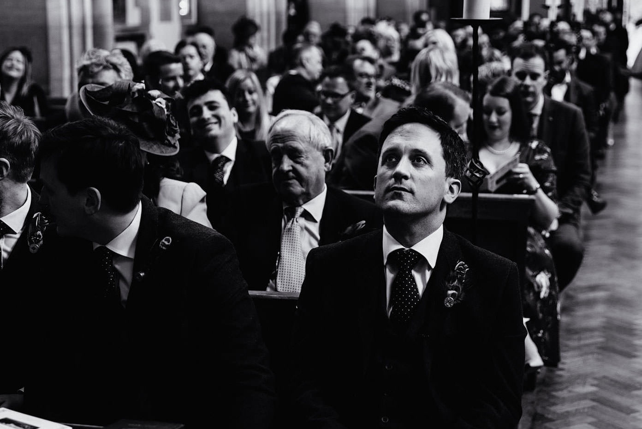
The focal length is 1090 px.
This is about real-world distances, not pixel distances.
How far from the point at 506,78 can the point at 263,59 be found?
718 cm

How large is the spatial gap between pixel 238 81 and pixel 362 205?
9.11 feet

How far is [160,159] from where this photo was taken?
430 centimetres

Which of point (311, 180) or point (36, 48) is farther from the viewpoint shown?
point (36, 48)

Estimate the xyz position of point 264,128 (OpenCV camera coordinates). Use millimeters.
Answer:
(-356, -545, 6946)

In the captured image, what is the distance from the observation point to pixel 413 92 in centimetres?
720

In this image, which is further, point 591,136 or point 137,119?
point 591,136

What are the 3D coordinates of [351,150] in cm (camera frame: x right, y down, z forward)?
(16, -33, 561)

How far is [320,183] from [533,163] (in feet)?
5.75

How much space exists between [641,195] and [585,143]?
517cm

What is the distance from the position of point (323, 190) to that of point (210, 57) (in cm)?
617

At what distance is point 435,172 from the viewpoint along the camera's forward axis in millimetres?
3046

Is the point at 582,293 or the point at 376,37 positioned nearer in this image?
the point at 582,293

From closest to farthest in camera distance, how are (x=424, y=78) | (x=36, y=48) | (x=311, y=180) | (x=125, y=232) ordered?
(x=125, y=232), (x=311, y=180), (x=424, y=78), (x=36, y=48)

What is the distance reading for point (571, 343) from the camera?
20.6 feet

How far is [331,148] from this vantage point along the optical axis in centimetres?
430

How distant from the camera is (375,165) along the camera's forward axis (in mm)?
5438

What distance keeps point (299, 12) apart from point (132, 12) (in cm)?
896

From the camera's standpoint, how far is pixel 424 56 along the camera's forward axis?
22.9 feet

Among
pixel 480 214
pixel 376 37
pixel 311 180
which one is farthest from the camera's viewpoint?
pixel 376 37

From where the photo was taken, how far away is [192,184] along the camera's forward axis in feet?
14.3

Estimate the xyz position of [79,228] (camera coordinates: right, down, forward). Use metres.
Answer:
(-0.65, 0.04, 2.96)

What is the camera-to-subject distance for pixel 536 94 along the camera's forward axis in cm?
666
